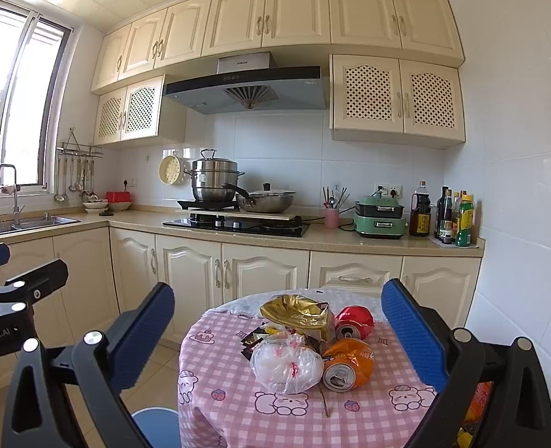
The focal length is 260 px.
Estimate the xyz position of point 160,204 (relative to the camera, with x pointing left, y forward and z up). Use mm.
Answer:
(911, 1903, 147)

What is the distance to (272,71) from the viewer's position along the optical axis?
1.087m

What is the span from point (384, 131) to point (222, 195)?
3.127 ft

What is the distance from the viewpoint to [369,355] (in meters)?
0.387

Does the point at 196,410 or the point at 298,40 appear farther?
the point at 298,40

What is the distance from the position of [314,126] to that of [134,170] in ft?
4.967

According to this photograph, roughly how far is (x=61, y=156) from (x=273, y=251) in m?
1.701

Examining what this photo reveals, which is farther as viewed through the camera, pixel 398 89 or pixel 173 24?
pixel 173 24

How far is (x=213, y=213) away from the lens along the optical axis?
4.304ft

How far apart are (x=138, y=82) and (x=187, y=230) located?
4.034ft

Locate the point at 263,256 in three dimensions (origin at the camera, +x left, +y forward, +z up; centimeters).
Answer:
(5.3, 113.4, -14.4)

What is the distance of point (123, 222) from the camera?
1.325 meters

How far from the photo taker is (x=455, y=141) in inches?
43.81

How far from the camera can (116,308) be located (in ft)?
4.688

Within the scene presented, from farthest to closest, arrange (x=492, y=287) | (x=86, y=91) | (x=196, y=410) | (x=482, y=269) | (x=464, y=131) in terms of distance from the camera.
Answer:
(x=86, y=91) → (x=464, y=131) → (x=482, y=269) → (x=492, y=287) → (x=196, y=410)

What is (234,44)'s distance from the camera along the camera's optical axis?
1.174 metres

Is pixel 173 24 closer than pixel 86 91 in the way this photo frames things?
Yes

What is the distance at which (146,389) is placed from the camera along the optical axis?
0.997 m

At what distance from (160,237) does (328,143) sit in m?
1.140

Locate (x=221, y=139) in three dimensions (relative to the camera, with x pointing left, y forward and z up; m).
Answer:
(0.379, 1.717, 0.586)

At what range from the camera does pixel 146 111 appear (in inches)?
59.07

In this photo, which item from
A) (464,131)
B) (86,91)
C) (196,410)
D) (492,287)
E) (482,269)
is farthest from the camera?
(86,91)

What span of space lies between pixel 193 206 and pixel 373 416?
4.308 feet
